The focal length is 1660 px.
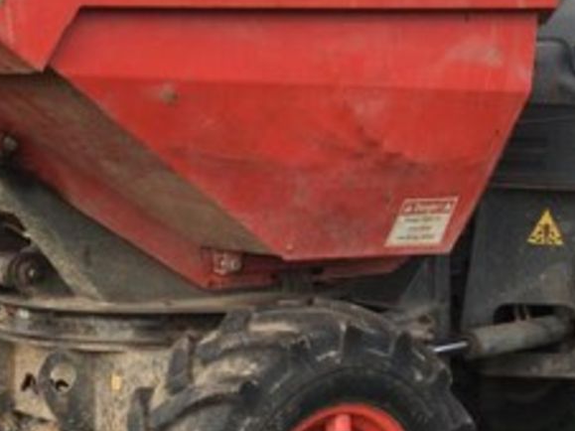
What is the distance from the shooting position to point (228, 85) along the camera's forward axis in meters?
3.79

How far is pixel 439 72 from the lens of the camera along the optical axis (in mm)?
4151

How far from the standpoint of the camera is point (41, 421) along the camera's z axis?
4.64m

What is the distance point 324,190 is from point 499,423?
2.34 metres

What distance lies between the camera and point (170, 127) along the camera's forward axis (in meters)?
3.76

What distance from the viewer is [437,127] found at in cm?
422

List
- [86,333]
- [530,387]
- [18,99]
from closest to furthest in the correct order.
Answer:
[18,99] < [86,333] < [530,387]

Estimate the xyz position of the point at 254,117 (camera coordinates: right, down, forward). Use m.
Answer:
(-0.08, -0.23, 3.87)

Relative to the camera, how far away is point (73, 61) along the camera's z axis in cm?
355

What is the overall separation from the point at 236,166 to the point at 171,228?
40 centimetres

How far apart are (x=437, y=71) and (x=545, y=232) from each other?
4.04 feet

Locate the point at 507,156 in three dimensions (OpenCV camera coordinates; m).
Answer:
(0.70, -0.19, 5.23)

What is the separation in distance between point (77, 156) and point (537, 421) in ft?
9.36

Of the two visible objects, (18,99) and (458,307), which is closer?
(18,99)

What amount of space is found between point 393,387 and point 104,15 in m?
1.25

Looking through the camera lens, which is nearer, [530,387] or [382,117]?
[382,117]

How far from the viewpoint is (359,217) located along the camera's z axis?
4261mm

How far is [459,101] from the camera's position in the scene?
166 inches

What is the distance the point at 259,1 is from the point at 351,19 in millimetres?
291

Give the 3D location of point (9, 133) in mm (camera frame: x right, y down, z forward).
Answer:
(-666, -198, 4016)

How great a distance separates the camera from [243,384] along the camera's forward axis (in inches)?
156

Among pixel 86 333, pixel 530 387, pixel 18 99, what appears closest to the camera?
pixel 18 99

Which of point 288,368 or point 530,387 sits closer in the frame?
point 288,368
